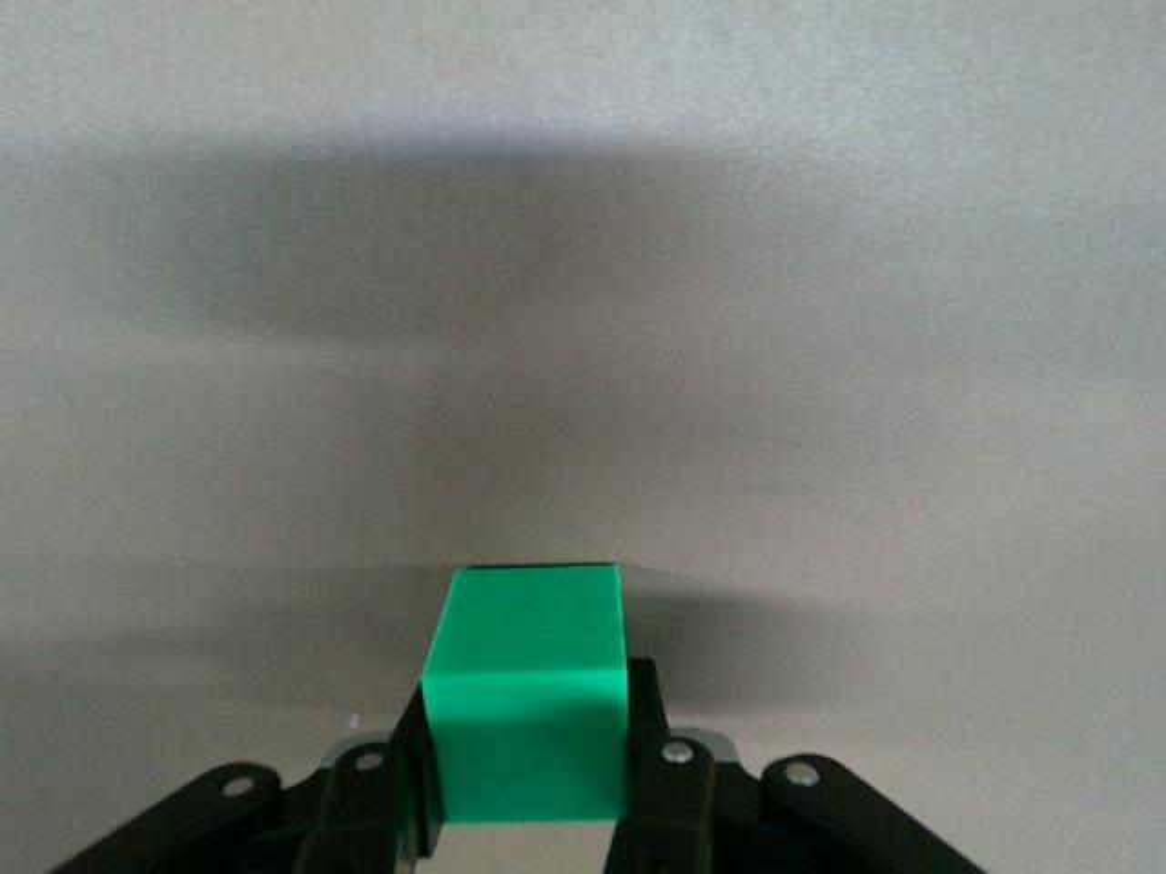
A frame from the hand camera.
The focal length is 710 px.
Is the breadth of the green cube at (523, 678) smaller than 15 mm?
Answer:
no
What distance separates the green cube at (523, 678) from the camera?
Answer:
124 mm
